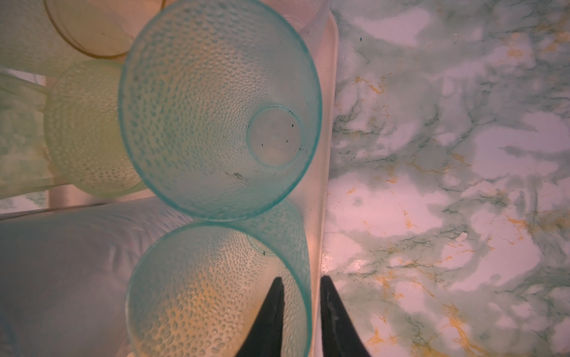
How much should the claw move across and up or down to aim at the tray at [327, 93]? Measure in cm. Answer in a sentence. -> Go 2.6 centimetres to the right and 6.7 centimetres up.
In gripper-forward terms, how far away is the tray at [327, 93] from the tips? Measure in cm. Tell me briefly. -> About 12.8 centimetres, forward only.
